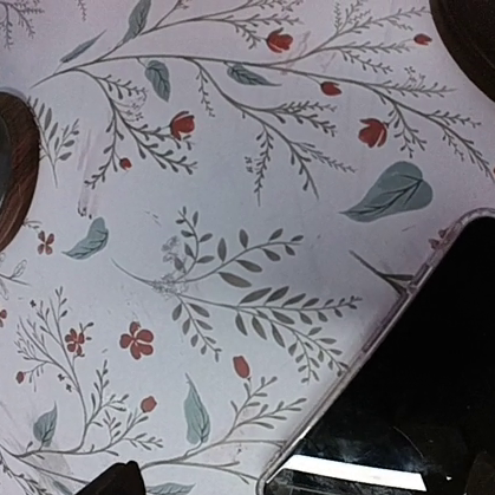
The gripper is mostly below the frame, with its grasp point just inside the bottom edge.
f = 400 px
Where does the phone at x=493, y=327 sit, left or right, with respect to the gripper? -> Right.
In its own camera frame, must the tool tip rise or drop to point straight at the phone at x=493, y=327? -> Up.
In the direction the fingers point, how far is the phone at x=493, y=327 ahead of the jaws? -> 0.051 m.
